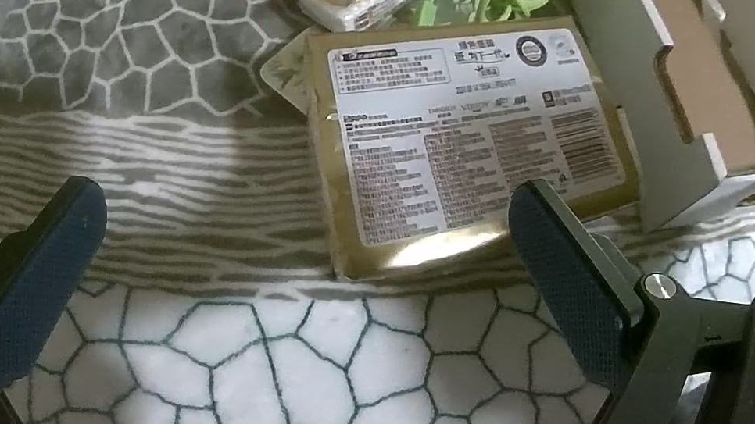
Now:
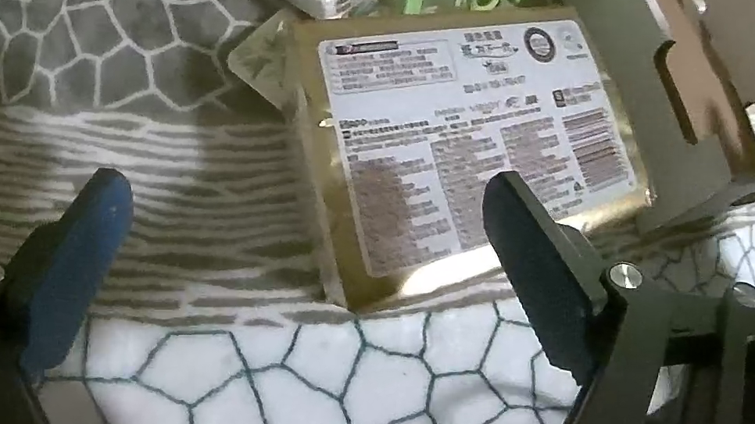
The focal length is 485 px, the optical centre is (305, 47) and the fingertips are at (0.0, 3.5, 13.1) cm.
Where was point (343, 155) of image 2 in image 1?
[345, 144]
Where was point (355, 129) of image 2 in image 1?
[357, 122]
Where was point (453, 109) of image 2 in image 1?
[445, 107]
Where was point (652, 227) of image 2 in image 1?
[656, 226]
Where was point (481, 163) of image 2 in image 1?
[469, 154]
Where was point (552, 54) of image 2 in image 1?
[543, 59]
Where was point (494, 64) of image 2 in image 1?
[485, 68]
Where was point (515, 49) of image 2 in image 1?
[507, 55]
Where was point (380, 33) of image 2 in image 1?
[382, 42]
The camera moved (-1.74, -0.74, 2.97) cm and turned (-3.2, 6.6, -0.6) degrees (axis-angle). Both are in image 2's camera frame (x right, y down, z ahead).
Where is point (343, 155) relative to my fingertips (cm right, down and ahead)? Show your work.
Same point in image 1: (345, 144)
Lens distortion: small
Without the rotation = (345, 144) rotated by (3.2, -6.6, 0.6) degrees = (288, 116)
Disparity in x = 288 − 343 = -55 px
Pixels from centre = 288 − 305 = -17 px
Depth = (focal length × move right − pixels from centre × move ahead) / disparity = (485 × (-1.74) − (-17) × 2.97) / (-55) = (-843.9 − (-50.49)) / (-55) = -793.41 / (-55) = 14.4 cm
Right of the camera = (x − centre x) × depth / focal length = (343 − 305) × 14.4 / 485 = 1.1 cm
Down from the camera = (y − centre y) × depth / focal length = (155 − 47) × 14.4 / 485 = 3.2 cm
Offset = (right, down, depth) − fingertips = (1.1, 3.2, 14.4) − (0.0, 3.5, 13.1) = (1.1, -0.3, 1.3) cm
Between the fingers? maybe
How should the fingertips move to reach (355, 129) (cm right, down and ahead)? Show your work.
Same point in image 1: (357, 122)
Lens distortion: small
Without the rotation = (357, 122) rotated by (3.2, -6.6, 0.6) degrees = (300, 94)
Disparity in x = 300 − 355 = -55 px
Pixels from centre = 300 − 305 = -5 px
Depth = (focal length × move right − pixels from centre × move ahead) / disparity = (485 × (-1.74) − (-5) × 2.97) / (-55) = (-843.9 − (-14.85)) / (-55) = -829.05 / (-55) = 15.1 cm
Right of the camera = (x − centre x) × depth / focal length = (355 − 305) × 15.1 / 485 = 1.6 cm
Down from the camera = (y − centre y) × depth / focal length = (129 − 47) × 15.1 / 485 = 2.6 cm
Offset = (right, down, depth) − fingertips = (1.6, 2.6, 15.1) − (0.0, 3.5, 13.1) = (1.6, -0.9, 2.0) cm
Between the fingers? no
